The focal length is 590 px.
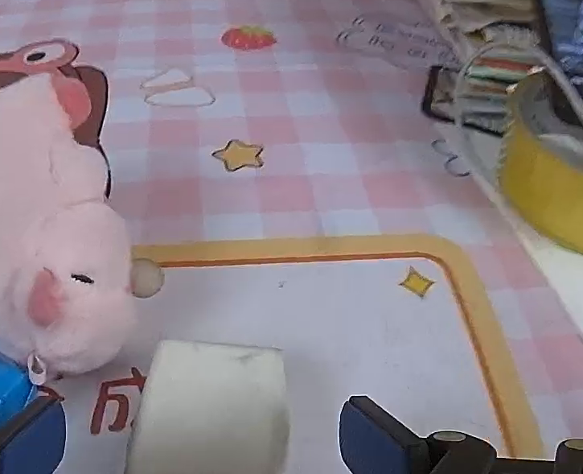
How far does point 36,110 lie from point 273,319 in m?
0.115

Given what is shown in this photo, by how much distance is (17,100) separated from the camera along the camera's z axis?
18.6 cm

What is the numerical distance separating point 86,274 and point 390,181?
0.546 ft

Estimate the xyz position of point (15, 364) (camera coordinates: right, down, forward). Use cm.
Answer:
(-8.8, 4.1, 17.6)

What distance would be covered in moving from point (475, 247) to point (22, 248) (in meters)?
0.191

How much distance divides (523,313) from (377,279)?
6.5cm

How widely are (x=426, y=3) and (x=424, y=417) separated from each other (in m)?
0.347

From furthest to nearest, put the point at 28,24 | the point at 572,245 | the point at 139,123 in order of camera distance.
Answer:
1. the point at 28,24
2. the point at 139,123
3. the point at 572,245

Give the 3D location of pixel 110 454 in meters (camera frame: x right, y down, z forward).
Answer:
(-0.057, 0.071, 0.180)

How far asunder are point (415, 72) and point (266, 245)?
193 millimetres

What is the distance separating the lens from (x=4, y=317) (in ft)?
0.550

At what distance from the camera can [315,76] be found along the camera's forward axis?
367mm

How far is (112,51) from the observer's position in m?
0.378

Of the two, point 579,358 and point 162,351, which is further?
point 579,358

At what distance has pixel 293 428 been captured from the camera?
7.63 inches

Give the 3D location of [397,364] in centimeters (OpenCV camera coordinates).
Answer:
(4.0, 4.6, 21.7)

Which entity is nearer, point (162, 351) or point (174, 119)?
point (162, 351)

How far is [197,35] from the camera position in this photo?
0.401 metres

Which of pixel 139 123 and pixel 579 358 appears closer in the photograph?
pixel 579 358

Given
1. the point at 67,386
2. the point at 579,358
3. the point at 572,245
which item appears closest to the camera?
the point at 67,386

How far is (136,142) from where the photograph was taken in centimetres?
30.3

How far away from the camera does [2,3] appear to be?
442 mm

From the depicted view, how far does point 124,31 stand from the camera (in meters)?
0.402
